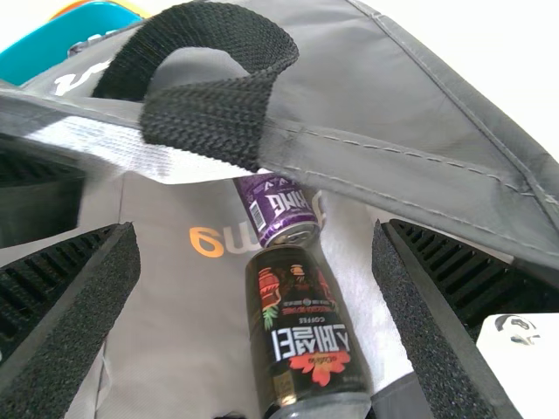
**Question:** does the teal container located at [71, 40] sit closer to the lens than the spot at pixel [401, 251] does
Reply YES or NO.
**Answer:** NO

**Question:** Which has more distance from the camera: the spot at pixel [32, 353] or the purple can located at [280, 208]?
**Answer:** the purple can located at [280, 208]

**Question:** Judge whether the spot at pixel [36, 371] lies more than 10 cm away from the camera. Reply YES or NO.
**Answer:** NO

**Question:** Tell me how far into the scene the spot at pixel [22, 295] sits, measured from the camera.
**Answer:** 0.07 m

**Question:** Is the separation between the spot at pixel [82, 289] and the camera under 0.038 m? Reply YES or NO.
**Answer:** NO

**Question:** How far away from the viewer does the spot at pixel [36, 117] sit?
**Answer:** 0.10 m

